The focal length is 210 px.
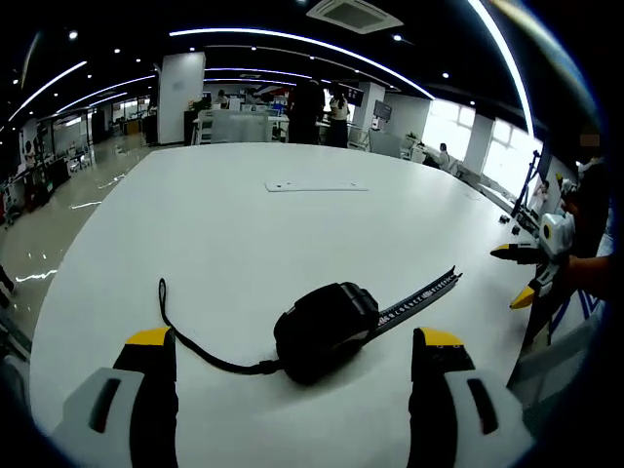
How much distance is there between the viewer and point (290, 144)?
981 mm

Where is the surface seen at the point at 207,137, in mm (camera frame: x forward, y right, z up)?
(2499, -1407, 1453)

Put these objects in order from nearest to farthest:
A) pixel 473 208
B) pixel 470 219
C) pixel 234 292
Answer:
pixel 234 292 < pixel 470 219 < pixel 473 208

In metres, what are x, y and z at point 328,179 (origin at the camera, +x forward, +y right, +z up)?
(0.589, 0.070, 0.172)

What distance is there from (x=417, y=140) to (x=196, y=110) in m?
5.666

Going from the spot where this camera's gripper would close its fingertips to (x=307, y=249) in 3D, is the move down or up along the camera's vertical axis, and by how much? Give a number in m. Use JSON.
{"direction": "up", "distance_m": 0.042}

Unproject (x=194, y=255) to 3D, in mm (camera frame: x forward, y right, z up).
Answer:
(257, -152, -25)

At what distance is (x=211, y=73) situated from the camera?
435.0 centimetres

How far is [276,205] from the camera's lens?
0.407 meters

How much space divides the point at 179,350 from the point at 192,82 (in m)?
6.046

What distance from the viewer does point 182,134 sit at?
4165mm

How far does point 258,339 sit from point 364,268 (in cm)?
18.0

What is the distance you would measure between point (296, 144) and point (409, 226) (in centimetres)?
79.0

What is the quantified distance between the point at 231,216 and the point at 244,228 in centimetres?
4.4

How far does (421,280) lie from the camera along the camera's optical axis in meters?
0.286

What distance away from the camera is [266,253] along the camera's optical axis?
287 millimetres

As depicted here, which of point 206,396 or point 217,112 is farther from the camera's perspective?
point 217,112

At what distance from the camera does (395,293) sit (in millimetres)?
256

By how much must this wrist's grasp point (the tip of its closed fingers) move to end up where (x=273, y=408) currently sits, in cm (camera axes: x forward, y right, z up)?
(1.2, -2.9, -8.4)

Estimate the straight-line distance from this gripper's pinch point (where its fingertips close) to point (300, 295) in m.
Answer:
0.121

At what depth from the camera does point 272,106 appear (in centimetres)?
464.2

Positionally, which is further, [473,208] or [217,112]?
[217,112]

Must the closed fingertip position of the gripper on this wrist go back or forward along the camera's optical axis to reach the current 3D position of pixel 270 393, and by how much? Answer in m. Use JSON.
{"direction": "forward", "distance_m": 0.023}

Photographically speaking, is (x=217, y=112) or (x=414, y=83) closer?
(x=217, y=112)

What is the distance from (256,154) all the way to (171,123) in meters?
5.171

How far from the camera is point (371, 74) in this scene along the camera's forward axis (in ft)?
14.842

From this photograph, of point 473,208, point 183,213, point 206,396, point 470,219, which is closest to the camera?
point 206,396
